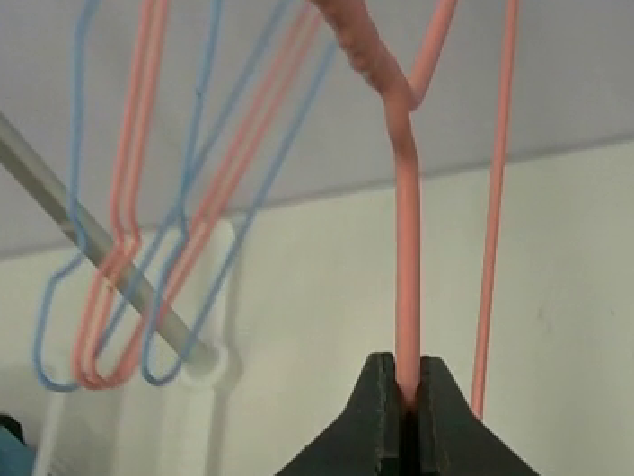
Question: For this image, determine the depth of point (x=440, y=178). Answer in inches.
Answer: 31.1

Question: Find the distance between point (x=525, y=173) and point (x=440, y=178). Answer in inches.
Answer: 3.7

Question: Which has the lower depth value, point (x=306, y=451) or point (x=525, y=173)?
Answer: point (x=306, y=451)

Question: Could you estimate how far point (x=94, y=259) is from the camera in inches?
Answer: 22.2

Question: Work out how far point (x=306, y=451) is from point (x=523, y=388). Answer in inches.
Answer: 21.7

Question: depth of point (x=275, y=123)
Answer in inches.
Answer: 29.5

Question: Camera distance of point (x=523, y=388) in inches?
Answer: 23.7

